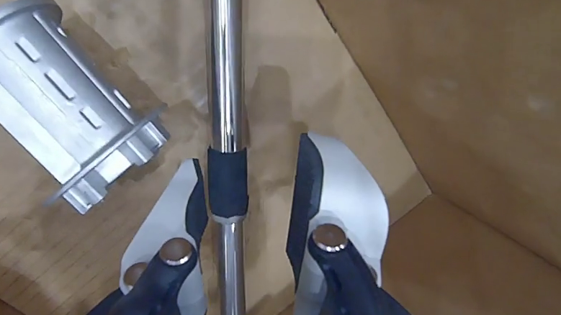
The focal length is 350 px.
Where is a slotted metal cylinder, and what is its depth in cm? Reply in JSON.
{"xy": [45, 99], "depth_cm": 11.8}
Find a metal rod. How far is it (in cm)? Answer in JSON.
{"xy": [227, 19], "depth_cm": 14.4}
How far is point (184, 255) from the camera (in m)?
0.084
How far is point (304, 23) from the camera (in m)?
0.170
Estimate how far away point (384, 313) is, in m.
0.074
